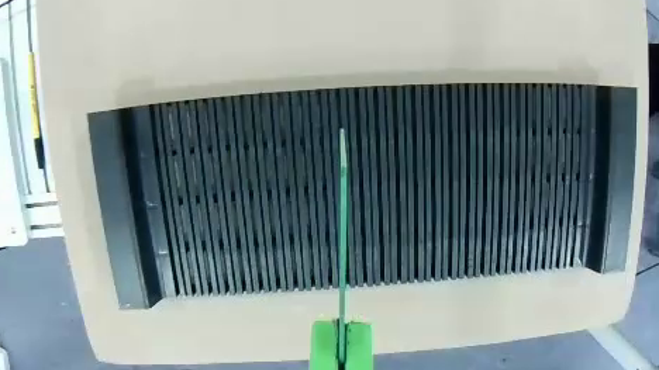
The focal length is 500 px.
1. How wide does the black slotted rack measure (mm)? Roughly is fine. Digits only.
177
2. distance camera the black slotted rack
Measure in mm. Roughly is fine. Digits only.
435
